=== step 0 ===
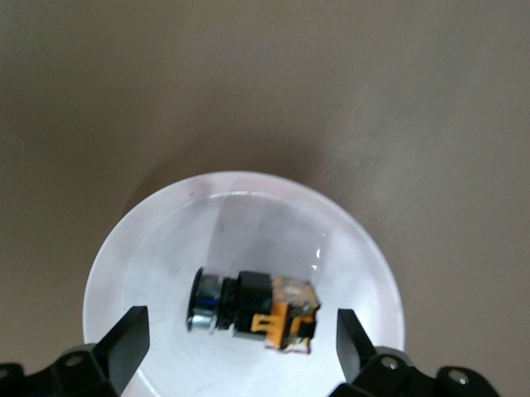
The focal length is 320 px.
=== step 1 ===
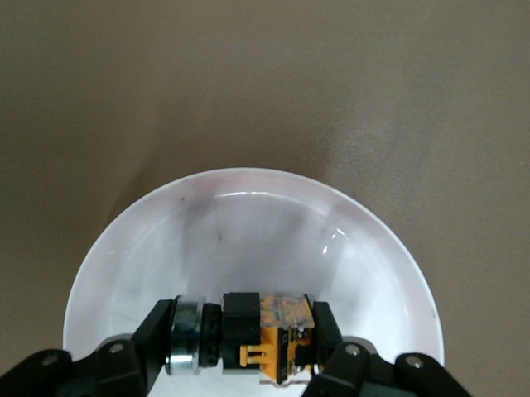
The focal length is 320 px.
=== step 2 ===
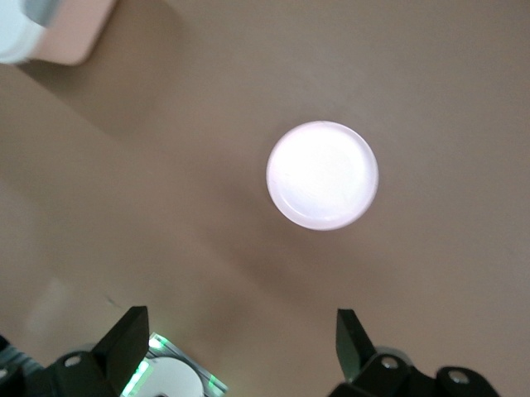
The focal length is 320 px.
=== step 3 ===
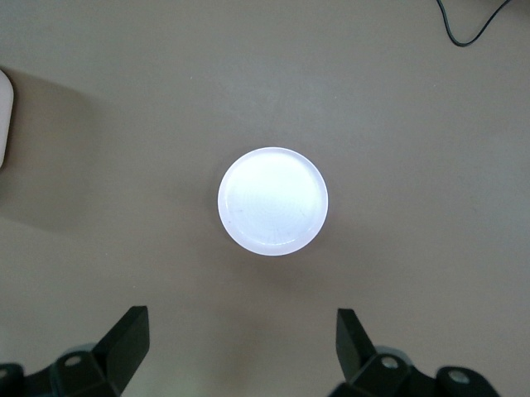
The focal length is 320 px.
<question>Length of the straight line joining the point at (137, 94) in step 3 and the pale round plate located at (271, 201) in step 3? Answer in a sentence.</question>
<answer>The vector from the point at (137, 94) in step 3 to the pale round plate located at (271, 201) in step 3 has a length of 29.1 cm.</answer>
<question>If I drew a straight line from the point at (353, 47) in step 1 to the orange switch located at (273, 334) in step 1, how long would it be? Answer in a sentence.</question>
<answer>The 3D distance between the point at (353, 47) in step 1 and the orange switch located at (273, 334) in step 1 comes to 14.0 cm.</answer>
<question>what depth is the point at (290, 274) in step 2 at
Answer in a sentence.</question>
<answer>The distance from the camera to the point at (290, 274) in step 2 is 60.7 cm.</answer>
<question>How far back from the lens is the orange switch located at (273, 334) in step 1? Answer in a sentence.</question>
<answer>Judging by eye, the orange switch located at (273, 334) in step 1 is 12.6 cm from the camera.</answer>
